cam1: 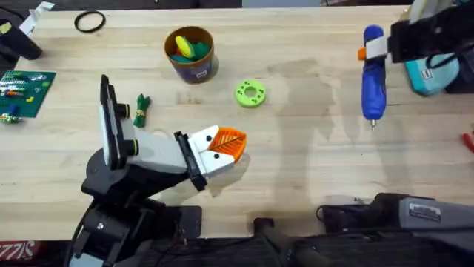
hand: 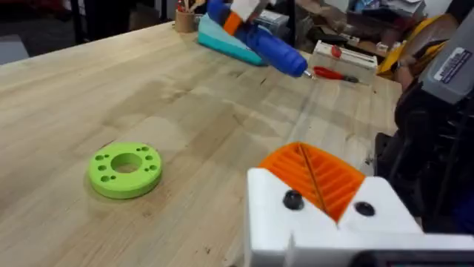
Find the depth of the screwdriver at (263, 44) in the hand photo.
Close to 41.5 centimetres.
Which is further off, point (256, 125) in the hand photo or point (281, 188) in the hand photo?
Point (256, 125) in the hand photo, it's more distant.
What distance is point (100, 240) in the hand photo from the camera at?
The camera is 27.9 centimetres from point (100, 240) in the hand photo.
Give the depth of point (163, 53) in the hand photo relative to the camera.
Its depth is about 68.0 centimetres.
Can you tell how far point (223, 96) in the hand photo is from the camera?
It's roughly 56.0 centimetres from the lens.
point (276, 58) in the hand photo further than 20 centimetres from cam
Yes
